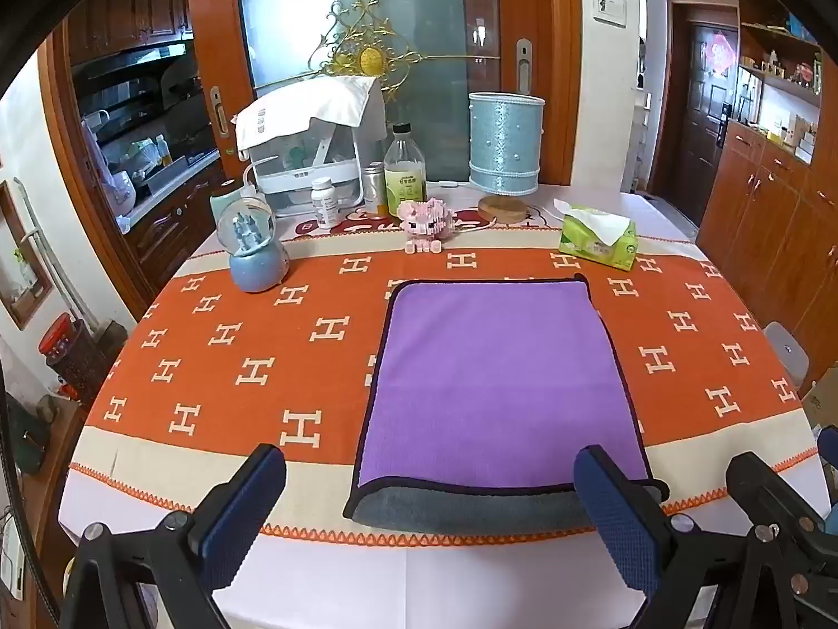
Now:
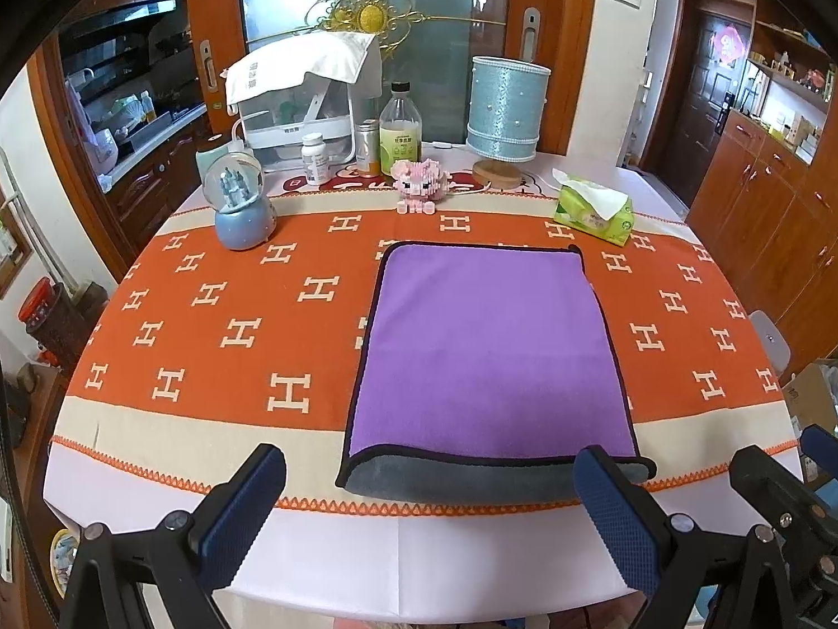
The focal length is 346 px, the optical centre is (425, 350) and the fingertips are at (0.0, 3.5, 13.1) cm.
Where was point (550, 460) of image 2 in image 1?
[561, 487]
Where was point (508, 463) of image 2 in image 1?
[518, 492]
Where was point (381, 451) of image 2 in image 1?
[389, 483]
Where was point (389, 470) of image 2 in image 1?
[396, 501]
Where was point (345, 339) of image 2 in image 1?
[355, 377]
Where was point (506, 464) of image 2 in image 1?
[516, 493]
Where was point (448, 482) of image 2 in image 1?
[457, 512]
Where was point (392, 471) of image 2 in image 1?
[400, 502]
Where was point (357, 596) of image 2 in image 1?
[366, 626]
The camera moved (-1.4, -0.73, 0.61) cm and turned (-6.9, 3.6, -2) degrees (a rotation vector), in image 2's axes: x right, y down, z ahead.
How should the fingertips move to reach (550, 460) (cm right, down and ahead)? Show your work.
In image 1: (561, 487)
Lens distortion: too large to triangulate
Depth ≈ 28.4 cm
Right of the camera ≈ 11.2 cm
Down from the camera ≈ 9.9 cm
Offset = (right, down, depth) − fingertips = (11.2, 9.9, 28.4) − (0.0, 3.5, 13.1) = (11.2, 6.4, 15.3) cm
Is that point where the fingertips would close? no
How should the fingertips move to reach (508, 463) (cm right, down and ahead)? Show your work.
In image 1: (518, 492)
Lens distortion: too large to triangulate
Depth ≈ 28.4 cm
Right of the camera ≈ 7.2 cm
Down from the camera ≈ 9.9 cm
Offset = (right, down, depth) − fingertips = (7.2, 9.9, 28.4) − (0.0, 3.5, 13.1) = (7.2, 6.4, 15.3) cm
Is that point where the fingertips would close? no
